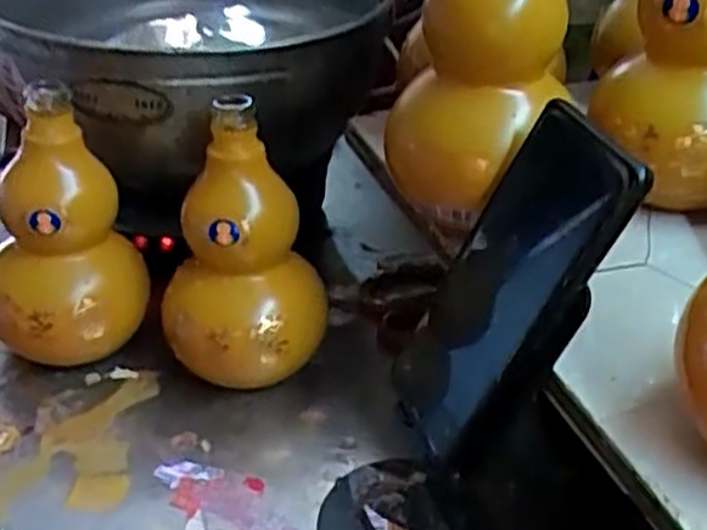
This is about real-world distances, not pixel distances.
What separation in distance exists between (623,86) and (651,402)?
0.711 ft

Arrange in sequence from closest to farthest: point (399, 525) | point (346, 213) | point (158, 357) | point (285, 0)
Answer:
point (399, 525), point (158, 357), point (285, 0), point (346, 213)

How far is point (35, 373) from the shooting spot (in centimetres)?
55.0

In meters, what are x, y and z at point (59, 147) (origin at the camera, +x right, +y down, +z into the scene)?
(-0.167, -0.066, 0.492)

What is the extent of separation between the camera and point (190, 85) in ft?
1.77

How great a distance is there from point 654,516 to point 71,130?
0.38 m

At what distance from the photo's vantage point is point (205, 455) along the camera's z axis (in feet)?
1.61

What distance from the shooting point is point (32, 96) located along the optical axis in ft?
1.62

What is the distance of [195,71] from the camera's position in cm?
53.2

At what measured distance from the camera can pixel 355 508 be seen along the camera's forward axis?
17.97 inches

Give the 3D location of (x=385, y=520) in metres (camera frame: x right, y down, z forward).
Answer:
(0.016, 0.132, 0.443)

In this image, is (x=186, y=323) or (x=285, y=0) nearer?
(x=186, y=323)

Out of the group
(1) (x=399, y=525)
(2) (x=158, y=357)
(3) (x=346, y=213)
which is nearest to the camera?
(1) (x=399, y=525)

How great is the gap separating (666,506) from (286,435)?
253 millimetres

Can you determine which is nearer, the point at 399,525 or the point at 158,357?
the point at 399,525

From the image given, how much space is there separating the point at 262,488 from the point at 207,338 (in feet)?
0.32

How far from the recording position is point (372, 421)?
0.52 m

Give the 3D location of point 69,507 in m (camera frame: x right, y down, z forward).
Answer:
(-0.153, 0.131, 0.468)

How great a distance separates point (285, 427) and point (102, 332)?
12.7cm

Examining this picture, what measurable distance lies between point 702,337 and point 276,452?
269mm

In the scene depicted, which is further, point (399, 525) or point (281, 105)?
point (281, 105)

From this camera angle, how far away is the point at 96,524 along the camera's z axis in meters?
0.46

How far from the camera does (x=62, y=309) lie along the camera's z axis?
522 millimetres
